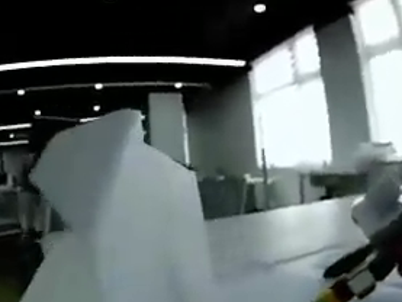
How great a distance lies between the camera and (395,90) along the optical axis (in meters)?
2.56

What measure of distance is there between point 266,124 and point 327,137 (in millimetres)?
1380

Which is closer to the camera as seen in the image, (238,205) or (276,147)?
(238,205)

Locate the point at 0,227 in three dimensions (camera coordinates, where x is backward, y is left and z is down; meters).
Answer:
(-2.728, 2.182, 0.779)

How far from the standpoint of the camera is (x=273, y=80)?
457.6 centimetres

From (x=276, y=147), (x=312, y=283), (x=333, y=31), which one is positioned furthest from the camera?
(x=276, y=147)

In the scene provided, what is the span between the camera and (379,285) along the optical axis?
15.11 inches

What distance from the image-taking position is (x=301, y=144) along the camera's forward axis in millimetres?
4036

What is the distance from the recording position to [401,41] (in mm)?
2400

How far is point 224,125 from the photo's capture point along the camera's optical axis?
20.047ft

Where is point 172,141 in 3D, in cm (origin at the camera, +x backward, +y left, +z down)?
(-568.0, 53.6, -17.7)

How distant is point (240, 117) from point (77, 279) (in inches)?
204.88

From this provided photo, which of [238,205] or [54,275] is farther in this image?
[238,205]

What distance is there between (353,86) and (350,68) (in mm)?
204

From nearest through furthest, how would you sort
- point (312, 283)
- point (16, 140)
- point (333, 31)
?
point (312, 283) < point (333, 31) < point (16, 140)

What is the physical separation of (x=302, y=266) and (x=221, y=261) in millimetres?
178

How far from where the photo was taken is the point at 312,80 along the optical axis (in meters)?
3.75

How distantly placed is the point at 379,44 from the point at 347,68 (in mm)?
499

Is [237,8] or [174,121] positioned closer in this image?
[237,8]

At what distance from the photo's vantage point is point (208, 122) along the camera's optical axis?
6.43 meters

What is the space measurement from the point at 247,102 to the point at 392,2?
320.0cm

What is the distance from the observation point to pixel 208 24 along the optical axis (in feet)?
12.80

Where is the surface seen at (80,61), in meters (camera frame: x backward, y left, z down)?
(-3.860, 1.648, -1.244)
